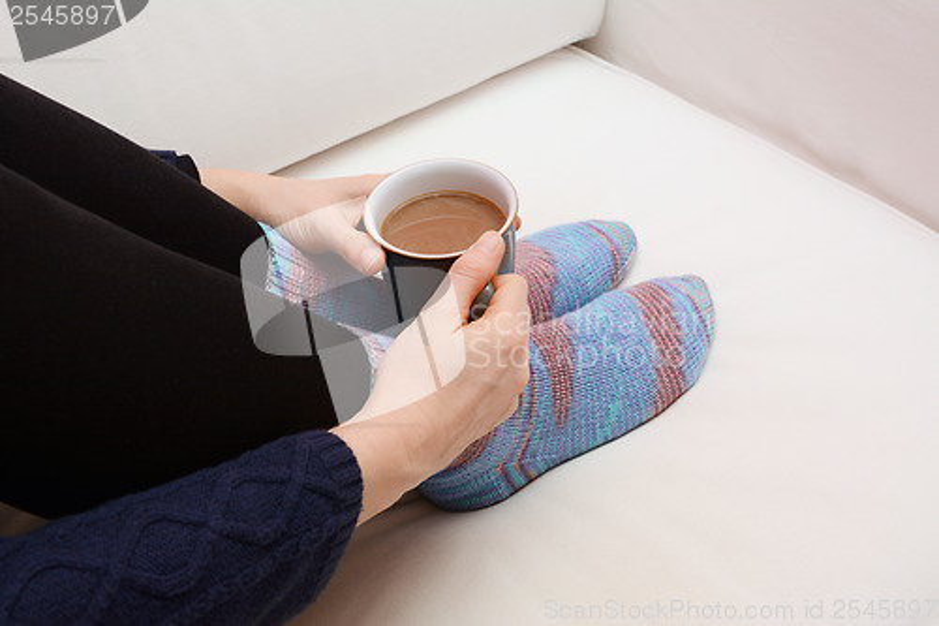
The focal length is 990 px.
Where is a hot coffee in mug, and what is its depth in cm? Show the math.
Location: (438, 224)
Endpoints: (385, 277), (494, 170)
Apparent size = √((494 - 385)² + (277 - 170)²) = 153 px
True size ≈ 8.7 cm
Depth = focal length × true size / apparent size = 990 × 8.7 / 153 = 56.3 cm
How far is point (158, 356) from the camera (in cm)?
51.3
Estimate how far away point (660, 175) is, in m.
0.86
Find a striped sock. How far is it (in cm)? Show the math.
Location: (586, 386)
Endpoints: (440, 506), (707, 288)
Apparent size = √((707 - 440)² + (506 - 288)²) = 345 px
True size ≈ 24.1 cm
Depth = focal length × true size / apparent size = 990 × 24.1 / 345 = 69.2 cm
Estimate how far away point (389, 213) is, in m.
0.56
